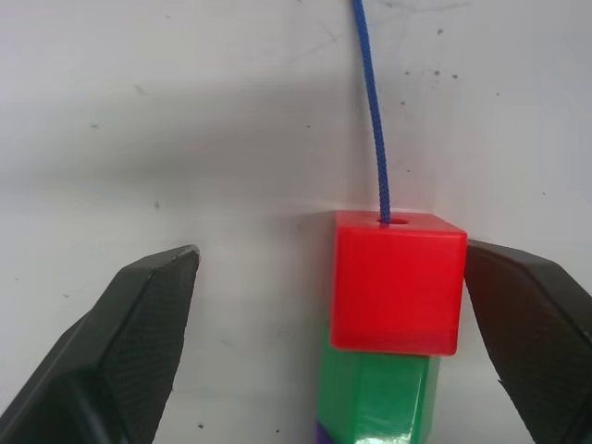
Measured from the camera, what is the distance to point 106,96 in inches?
4.25

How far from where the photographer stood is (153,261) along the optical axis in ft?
0.269

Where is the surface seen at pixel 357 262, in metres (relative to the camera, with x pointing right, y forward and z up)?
(0.013, 0.078, -0.009)

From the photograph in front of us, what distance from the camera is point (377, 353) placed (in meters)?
0.084

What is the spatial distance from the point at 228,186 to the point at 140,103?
36 mm

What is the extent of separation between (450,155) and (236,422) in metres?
0.108

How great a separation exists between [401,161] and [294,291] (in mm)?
51

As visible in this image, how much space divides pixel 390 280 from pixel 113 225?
0.283 feet

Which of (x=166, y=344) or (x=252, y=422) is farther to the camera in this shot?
(x=252, y=422)

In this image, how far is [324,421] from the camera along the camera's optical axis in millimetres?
101

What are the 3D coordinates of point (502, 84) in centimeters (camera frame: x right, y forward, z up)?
(5.8, 10.1, 3.8)

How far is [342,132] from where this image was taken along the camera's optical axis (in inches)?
4.09

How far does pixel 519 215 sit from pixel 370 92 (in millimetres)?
56

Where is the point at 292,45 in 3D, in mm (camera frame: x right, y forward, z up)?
(-1, 101, 49)

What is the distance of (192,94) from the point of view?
0.346ft

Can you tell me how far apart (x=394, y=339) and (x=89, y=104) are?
0.355 feet

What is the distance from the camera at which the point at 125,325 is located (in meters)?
0.061

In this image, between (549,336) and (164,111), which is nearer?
(549,336)

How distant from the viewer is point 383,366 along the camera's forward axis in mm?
85

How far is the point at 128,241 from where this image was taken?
0.375 ft

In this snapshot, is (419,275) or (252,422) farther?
(252,422)
